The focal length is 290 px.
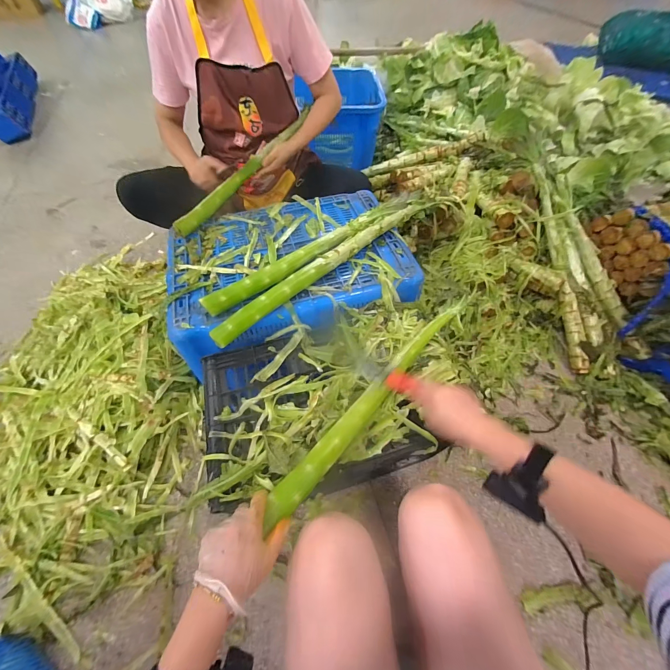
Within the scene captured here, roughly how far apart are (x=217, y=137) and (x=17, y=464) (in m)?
1.054

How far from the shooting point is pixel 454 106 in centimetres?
146.3

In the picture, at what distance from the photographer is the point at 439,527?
0.383 meters

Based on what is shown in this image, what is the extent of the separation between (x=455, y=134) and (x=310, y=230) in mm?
1129

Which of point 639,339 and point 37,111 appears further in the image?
point 37,111

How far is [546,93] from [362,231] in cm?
158.0

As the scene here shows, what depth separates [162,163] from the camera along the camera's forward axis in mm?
1575

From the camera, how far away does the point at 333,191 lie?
0.962 meters

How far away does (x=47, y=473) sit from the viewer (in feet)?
2.344

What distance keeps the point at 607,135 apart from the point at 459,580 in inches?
81.60

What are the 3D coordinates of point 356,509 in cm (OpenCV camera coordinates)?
(5.4, 43.6, 72.7)

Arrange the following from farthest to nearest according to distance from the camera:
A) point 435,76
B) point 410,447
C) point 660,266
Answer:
point 435,76, point 660,266, point 410,447

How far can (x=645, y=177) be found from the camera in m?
1.572

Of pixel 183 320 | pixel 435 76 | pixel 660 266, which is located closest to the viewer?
pixel 183 320

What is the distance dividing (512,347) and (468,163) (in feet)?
2.353

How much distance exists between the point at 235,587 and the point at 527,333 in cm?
105.7

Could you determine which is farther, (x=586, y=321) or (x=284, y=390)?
(x=586, y=321)

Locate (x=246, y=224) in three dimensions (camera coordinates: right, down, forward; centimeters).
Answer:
(-23.9, -29.8, 78.3)

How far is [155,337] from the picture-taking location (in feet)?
2.764

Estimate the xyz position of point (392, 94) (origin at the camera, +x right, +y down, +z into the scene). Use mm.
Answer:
(317, -1329, 1608)

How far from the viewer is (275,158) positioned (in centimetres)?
84.9

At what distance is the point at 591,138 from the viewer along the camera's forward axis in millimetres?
1454

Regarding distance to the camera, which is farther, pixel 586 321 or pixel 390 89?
pixel 390 89
